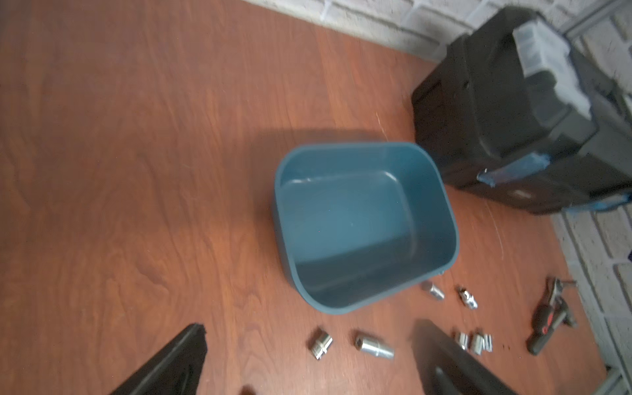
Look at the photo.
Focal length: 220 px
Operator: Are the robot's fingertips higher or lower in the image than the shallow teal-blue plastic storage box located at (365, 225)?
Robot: lower
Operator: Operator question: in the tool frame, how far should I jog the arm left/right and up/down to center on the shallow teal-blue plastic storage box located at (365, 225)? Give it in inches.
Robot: right: 3.0 inches, down: 3.4 inches
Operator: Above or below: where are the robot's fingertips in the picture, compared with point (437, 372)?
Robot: above
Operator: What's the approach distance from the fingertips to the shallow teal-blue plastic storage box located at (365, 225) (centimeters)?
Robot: 20.7 centimeters
